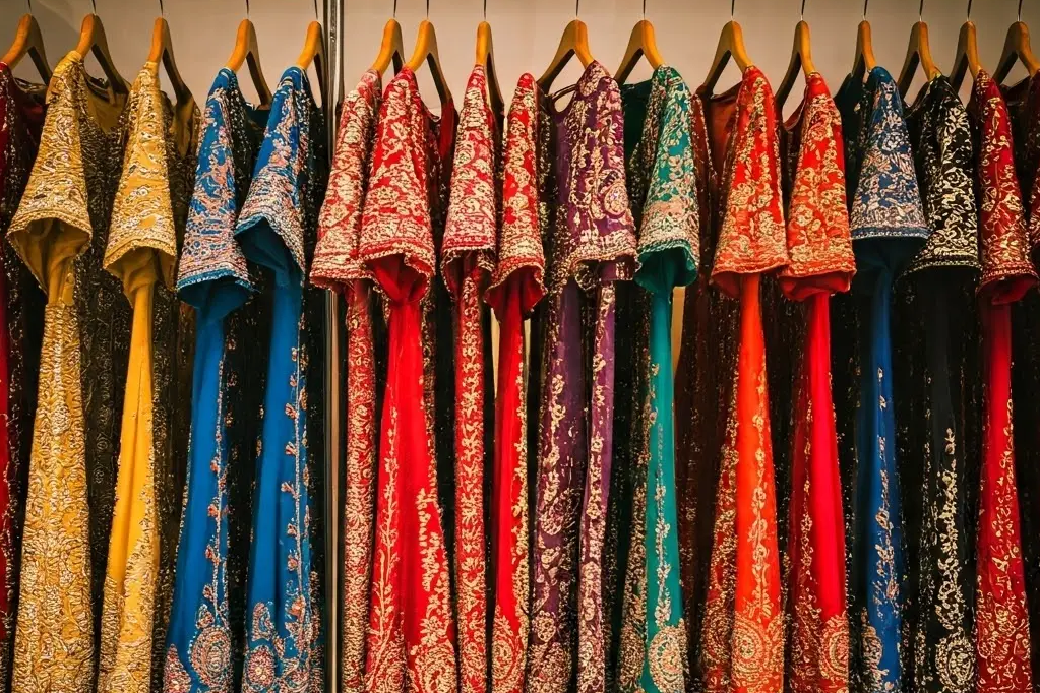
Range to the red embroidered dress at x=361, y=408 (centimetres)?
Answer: 122.6 cm
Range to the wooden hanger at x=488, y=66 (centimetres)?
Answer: 133.3 cm
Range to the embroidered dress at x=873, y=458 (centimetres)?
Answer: 125.2 cm
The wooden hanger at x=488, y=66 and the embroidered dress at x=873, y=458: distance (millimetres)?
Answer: 853 mm
